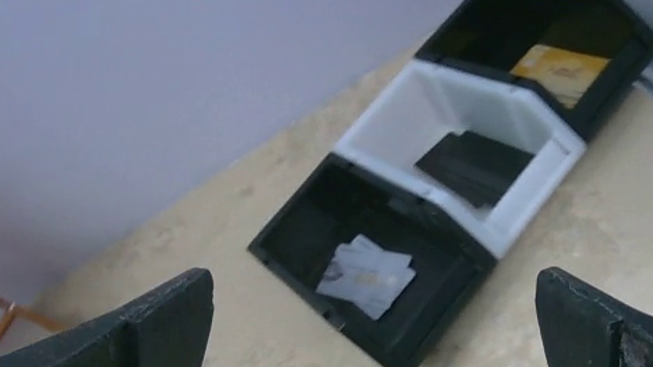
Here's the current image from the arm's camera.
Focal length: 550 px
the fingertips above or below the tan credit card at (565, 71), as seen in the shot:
Below
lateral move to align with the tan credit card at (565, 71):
Right: 18 centimetres
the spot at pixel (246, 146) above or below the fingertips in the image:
Above
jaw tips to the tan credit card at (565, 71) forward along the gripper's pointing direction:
36 centimetres
